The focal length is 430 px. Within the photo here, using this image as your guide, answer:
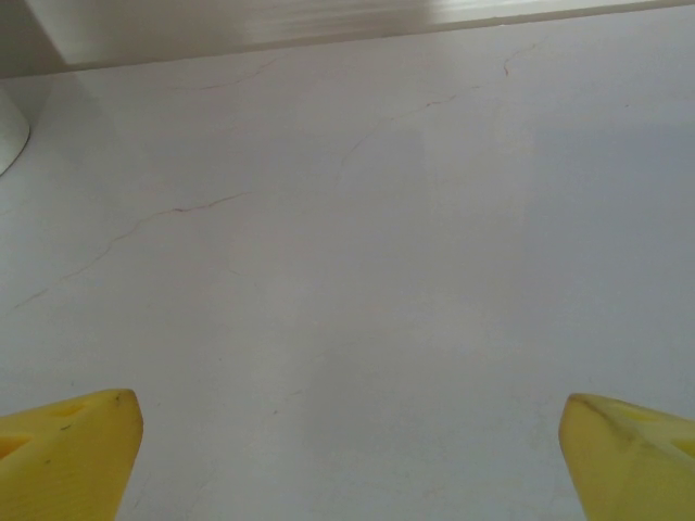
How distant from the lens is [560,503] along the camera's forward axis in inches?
5.37

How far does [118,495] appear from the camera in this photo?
87 millimetres

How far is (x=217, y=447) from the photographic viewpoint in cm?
17.1

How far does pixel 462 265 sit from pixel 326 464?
0.108 m

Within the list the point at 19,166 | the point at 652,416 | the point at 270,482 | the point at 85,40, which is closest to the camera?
the point at 652,416

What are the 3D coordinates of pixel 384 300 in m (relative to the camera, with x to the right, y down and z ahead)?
(0.019, 0.019, 0.201)

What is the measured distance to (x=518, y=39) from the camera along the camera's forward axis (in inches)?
13.35

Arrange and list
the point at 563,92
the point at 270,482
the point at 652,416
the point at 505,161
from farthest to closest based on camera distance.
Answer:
the point at 563,92, the point at 505,161, the point at 270,482, the point at 652,416

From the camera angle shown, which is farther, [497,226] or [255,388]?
[497,226]

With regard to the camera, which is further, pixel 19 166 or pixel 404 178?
pixel 19 166

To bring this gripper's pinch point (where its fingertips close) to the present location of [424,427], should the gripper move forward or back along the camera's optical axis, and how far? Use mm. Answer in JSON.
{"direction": "forward", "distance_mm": 66}

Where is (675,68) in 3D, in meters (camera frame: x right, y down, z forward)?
(0.213, -0.124, 0.273)

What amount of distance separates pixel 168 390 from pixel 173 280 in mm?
68

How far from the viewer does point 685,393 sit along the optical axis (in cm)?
15.0

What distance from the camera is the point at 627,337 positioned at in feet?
0.547

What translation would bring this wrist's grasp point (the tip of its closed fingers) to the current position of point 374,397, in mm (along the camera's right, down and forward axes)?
(10, 22, 78)

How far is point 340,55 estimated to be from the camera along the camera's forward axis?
1.256 ft

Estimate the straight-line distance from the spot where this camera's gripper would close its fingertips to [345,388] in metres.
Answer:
0.085

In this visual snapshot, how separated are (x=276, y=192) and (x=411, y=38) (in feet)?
0.700

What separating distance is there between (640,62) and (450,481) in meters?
0.299

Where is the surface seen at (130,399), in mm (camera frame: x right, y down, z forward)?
(-46, 30, 91)

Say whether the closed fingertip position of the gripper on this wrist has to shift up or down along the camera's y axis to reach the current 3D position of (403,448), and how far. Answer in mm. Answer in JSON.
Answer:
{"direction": "down", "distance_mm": 36}

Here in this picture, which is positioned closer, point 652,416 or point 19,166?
point 652,416

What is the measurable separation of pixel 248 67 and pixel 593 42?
29.3 cm

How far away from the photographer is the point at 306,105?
0.336 m

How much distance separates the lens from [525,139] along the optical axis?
0.842ft

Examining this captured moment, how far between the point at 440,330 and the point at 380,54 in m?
0.278
